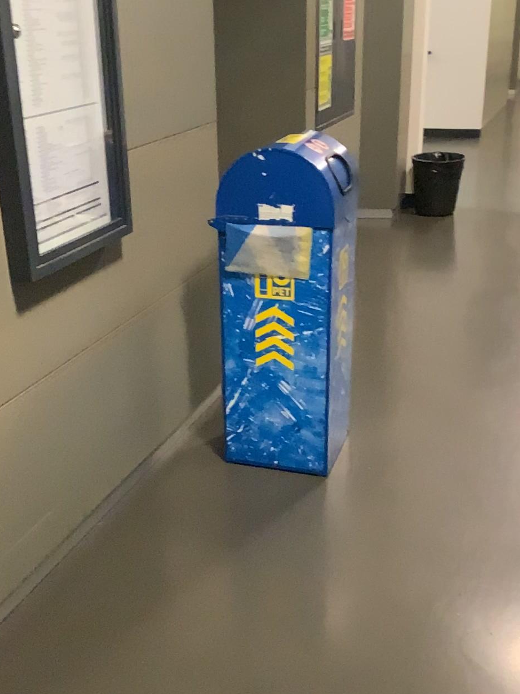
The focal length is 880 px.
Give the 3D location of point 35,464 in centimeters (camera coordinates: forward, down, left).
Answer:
(235, 32, 61)

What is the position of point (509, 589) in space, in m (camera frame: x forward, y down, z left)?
(2.39, 0.64, -0.66)

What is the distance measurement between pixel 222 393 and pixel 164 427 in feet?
0.85

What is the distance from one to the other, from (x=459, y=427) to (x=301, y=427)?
0.69 m

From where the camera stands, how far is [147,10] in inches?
105

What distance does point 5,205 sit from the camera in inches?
81.5

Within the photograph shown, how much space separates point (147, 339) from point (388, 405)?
106cm

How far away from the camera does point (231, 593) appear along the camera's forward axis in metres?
2.38

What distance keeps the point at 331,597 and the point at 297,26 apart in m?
2.76

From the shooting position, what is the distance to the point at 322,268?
283cm

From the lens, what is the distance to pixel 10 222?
208 centimetres

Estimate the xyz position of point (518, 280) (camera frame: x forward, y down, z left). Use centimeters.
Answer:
(491, -36, -140)

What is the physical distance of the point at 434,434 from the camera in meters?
3.25

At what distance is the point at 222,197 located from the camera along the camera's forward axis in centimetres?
274

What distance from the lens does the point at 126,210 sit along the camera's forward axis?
8.68 feet

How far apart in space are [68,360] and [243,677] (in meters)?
0.97

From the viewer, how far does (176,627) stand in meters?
2.25

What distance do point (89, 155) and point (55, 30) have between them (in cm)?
36
